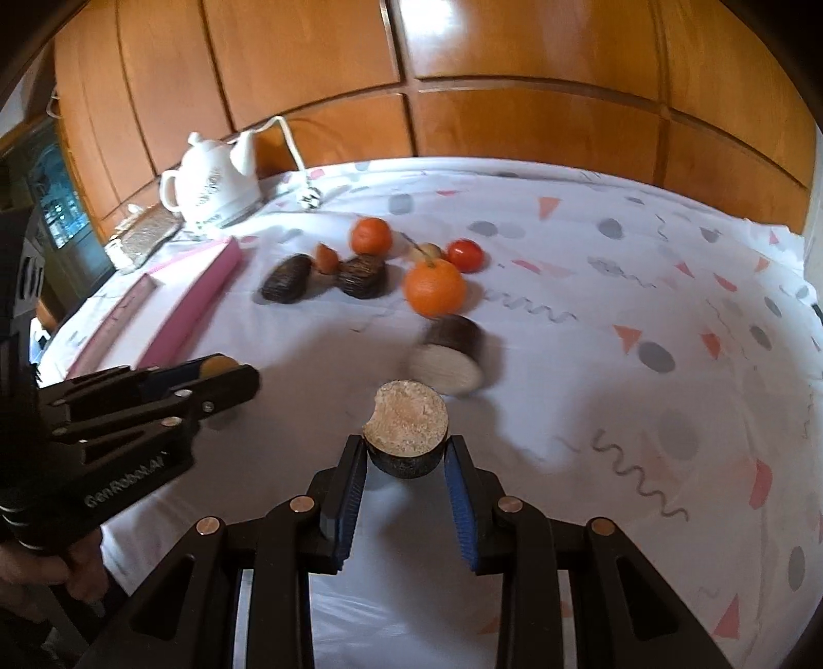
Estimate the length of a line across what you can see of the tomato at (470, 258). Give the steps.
Actual span ≈ 3.1 cm
Opposite edges: (451, 242), (481, 268)
Apparent span = √((481 − 451)² + (268 − 242)²) = 40 px
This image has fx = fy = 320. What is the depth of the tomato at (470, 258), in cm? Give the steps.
Distance = focal length × actual span ÷ apparent span = 320 × 3.1 ÷ 40 = 24.8 cm
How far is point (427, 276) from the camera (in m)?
0.192
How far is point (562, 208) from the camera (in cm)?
26.8
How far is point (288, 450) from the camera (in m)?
0.151
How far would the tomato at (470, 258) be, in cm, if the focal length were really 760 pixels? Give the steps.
Distance = focal length × actual span ÷ apparent span = 760 × 3.1 ÷ 40 = 58.9 cm
